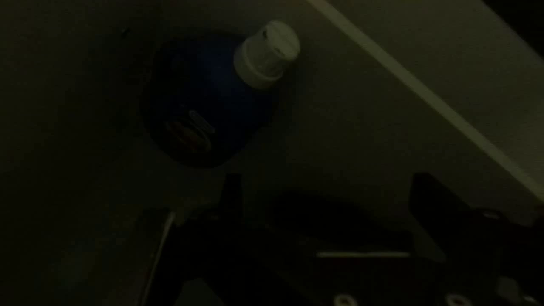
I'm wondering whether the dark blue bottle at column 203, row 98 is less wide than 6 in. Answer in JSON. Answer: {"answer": true}
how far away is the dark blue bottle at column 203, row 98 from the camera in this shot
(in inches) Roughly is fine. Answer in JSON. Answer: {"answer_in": 6}
